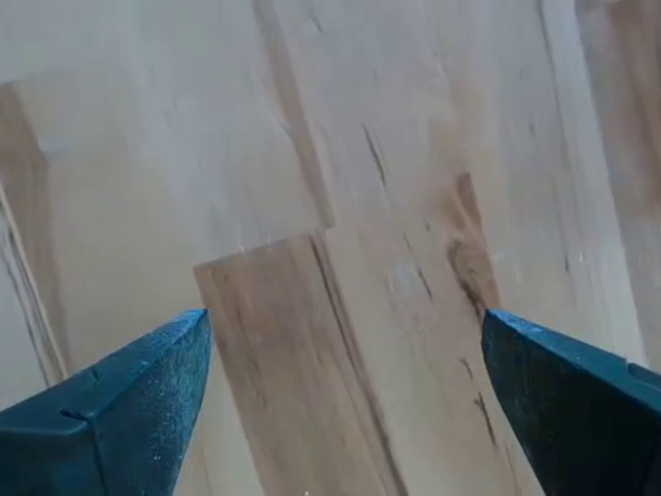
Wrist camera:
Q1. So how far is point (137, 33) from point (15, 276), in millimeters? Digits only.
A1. 78

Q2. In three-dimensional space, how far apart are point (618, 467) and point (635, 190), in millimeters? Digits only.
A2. 109

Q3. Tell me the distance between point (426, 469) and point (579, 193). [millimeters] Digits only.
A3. 101

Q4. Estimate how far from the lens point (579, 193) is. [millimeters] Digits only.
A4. 145

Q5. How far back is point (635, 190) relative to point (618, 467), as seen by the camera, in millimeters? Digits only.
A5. 79

